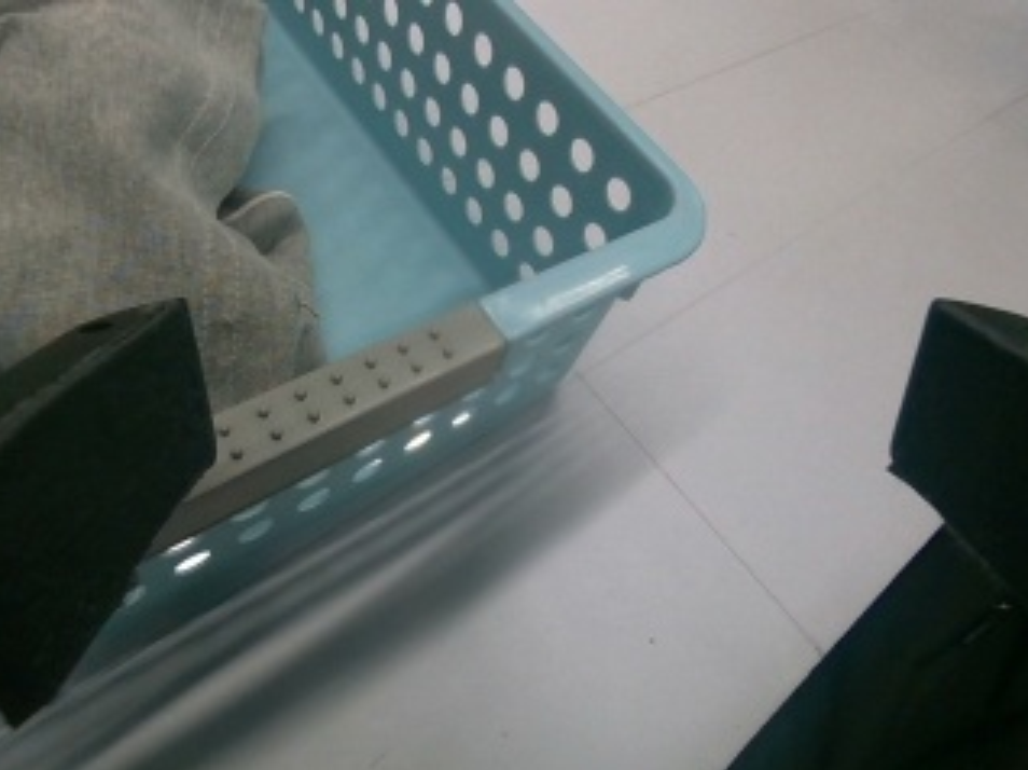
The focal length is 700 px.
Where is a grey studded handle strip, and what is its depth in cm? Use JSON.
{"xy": [328, 412], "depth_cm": 11.0}
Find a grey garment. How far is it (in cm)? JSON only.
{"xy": [37, 124], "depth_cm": 13.6}
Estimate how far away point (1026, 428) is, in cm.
6.9
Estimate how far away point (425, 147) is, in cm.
23.1
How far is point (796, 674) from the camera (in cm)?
18.7
